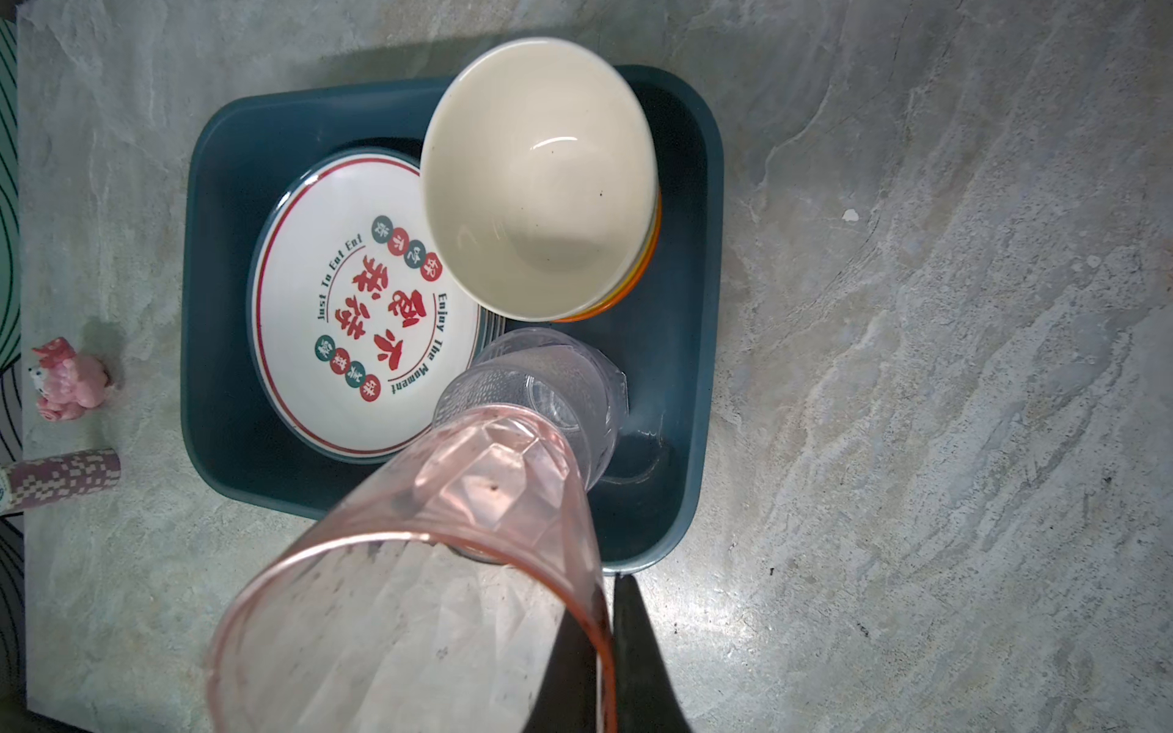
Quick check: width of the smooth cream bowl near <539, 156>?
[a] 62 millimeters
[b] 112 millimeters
b
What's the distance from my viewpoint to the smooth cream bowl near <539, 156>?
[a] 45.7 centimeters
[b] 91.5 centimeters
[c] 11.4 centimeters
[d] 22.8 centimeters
d
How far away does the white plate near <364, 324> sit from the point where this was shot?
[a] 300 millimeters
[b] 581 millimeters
a
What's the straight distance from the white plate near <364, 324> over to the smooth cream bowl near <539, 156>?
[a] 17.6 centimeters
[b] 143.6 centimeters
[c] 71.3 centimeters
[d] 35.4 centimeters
a
